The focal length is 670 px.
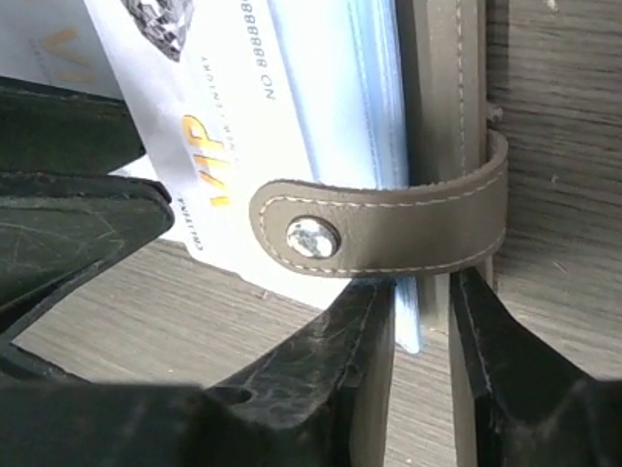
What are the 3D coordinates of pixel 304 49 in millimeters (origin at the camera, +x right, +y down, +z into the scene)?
(-1, -34, 125)

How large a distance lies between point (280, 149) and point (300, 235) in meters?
0.032

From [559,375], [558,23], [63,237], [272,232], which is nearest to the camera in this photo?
[559,375]

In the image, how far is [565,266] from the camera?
0.131m

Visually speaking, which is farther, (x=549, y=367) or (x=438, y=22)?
(x=438, y=22)

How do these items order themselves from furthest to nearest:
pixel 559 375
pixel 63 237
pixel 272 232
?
1. pixel 63 237
2. pixel 272 232
3. pixel 559 375

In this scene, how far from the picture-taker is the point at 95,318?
0.308 meters

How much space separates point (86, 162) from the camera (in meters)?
0.182

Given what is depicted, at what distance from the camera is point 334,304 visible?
4.59 inches

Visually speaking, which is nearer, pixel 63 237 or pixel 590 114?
pixel 590 114

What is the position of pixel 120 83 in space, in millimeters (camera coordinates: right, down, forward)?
(-44, -35, 165)

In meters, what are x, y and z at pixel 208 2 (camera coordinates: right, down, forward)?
(-0.019, -0.045, 0.132)

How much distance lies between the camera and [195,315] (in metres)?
0.248

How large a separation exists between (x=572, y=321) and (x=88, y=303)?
22.0cm

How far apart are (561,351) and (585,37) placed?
0.076 meters

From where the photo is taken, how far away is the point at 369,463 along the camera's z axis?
9.8 centimetres

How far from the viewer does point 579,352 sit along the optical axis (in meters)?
0.144

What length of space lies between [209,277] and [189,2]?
0.109 metres

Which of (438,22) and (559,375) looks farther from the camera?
(438,22)

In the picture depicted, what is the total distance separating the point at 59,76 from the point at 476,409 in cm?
15.1

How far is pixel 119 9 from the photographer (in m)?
0.149

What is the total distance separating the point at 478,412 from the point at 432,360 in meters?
0.109

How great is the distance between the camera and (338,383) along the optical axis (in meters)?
0.083
